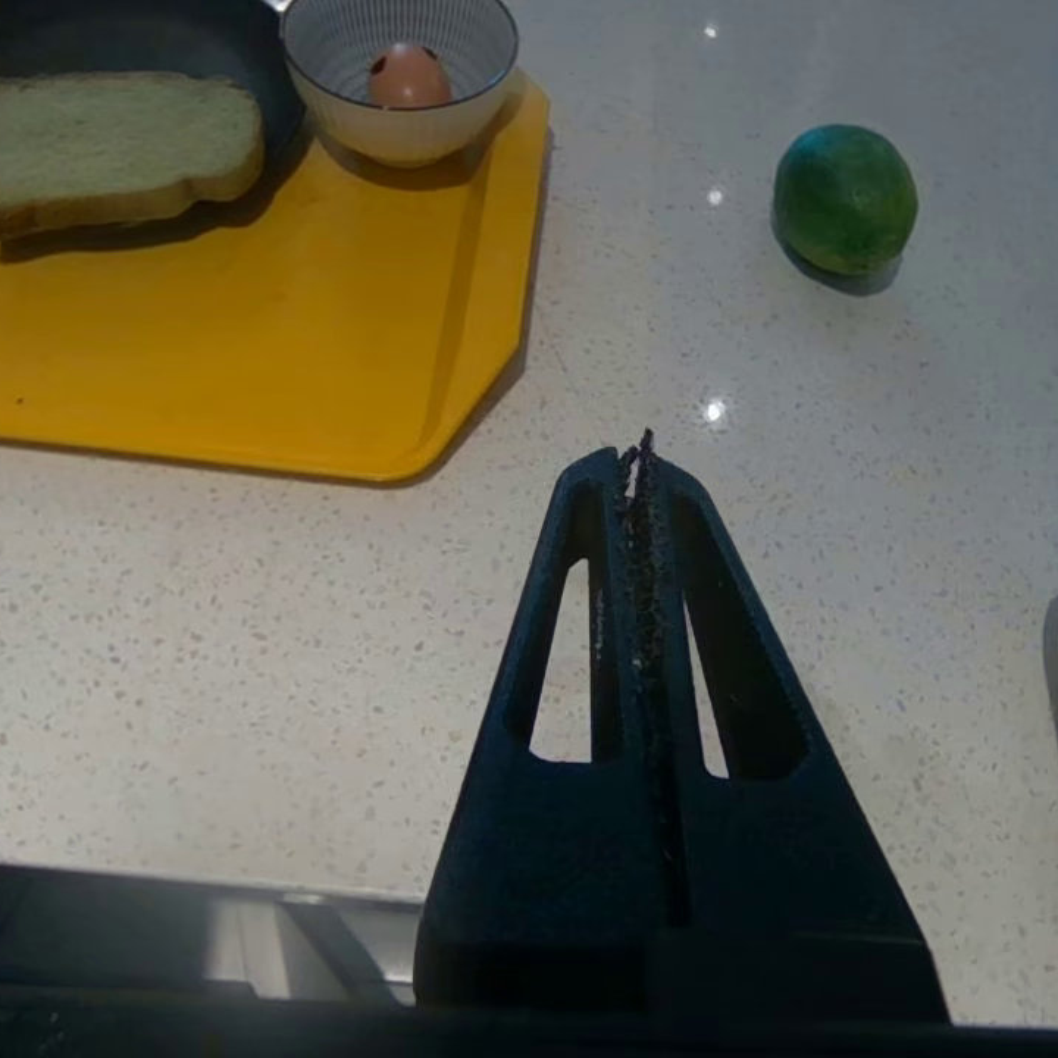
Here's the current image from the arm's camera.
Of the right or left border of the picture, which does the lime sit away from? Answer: left
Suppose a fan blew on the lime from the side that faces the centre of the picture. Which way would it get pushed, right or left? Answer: right
